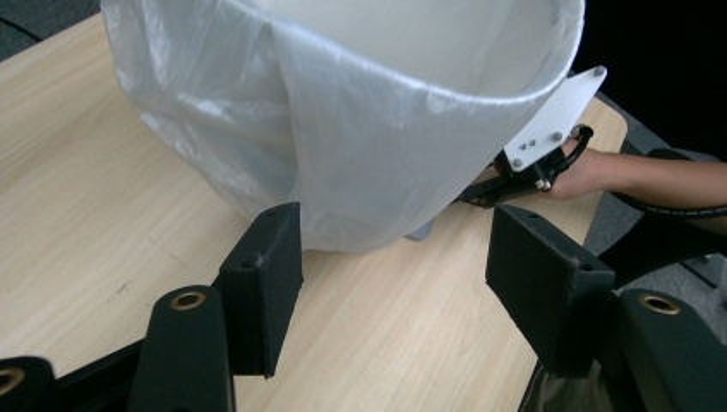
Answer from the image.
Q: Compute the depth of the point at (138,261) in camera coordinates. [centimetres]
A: 31.9 centimetres
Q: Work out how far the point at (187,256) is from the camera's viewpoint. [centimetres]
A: 33.0 centimetres
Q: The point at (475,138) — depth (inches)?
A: 6.4 inches
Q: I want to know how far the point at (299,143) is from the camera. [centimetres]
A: 17.0 centimetres
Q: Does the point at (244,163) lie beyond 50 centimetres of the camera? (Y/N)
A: N
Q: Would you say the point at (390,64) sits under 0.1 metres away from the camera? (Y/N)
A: N
